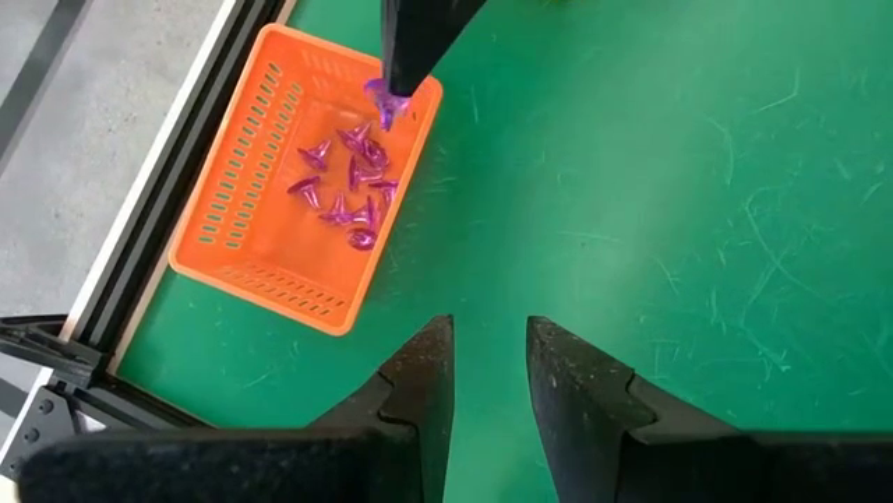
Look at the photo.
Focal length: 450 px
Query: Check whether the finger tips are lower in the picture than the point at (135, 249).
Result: yes
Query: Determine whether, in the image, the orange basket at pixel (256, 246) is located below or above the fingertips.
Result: above
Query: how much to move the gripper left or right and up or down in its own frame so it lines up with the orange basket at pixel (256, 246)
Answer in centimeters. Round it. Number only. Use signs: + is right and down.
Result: (-14, 4)
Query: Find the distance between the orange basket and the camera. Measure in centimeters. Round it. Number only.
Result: 31
